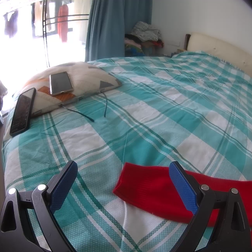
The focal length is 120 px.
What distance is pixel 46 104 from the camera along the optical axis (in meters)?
0.291

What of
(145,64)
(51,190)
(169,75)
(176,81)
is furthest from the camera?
(145,64)

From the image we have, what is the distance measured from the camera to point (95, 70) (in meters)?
0.442

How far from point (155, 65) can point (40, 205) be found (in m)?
0.882

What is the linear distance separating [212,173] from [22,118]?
17.82 inches

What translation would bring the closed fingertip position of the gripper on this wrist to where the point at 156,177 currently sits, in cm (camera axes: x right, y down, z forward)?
(5.4, 4.5, 4.7)

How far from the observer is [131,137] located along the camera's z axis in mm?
243

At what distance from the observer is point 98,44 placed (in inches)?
52.58

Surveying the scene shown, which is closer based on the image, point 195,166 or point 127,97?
point 195,166

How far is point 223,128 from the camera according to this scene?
0.863 feet

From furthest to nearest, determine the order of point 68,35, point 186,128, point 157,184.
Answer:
point 68,35 → point 186,128 → point 157,184

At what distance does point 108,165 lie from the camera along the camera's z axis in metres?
0.191

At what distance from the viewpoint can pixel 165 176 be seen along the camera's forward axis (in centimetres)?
17.5

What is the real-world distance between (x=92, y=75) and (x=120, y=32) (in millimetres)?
1461

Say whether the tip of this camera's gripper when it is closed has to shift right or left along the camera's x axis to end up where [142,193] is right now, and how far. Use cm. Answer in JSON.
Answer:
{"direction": "right", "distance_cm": 3.0}

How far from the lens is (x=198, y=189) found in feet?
0.211

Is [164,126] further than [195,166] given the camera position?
Yes

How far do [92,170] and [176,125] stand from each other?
21.4cm

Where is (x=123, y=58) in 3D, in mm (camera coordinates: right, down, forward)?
(-14, -501, 795)

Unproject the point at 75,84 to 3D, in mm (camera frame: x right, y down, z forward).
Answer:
(-167, -141, 359)

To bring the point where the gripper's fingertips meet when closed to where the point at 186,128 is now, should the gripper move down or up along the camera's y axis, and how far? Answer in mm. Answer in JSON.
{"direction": "up", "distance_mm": 33}

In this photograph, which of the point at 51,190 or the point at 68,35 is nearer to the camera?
the point at 51,190

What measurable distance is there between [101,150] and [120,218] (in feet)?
0.405

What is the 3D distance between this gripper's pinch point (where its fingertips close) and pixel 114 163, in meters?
0.073

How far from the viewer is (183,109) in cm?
32.7

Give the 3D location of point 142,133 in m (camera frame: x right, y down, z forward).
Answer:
(0.035, 0.016, 0.251)

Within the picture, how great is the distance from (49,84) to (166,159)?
419mm
